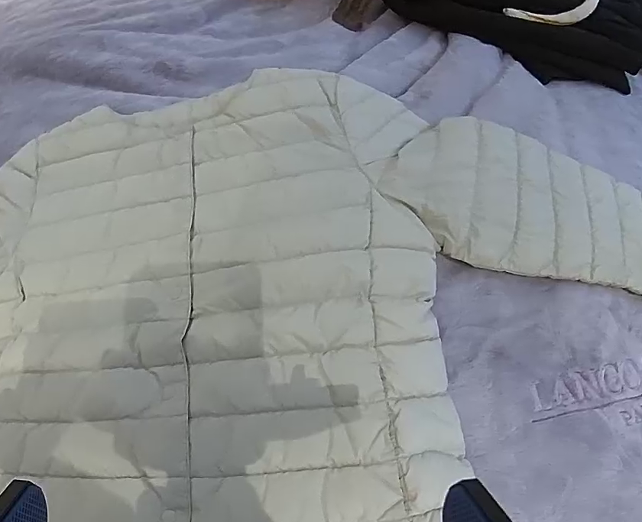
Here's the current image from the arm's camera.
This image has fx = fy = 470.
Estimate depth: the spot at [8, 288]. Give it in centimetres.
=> 33.1 centimetres.
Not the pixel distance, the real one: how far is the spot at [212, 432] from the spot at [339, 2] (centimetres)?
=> 61.6 centimetres.
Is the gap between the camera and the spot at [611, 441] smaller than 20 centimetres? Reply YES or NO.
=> NO.
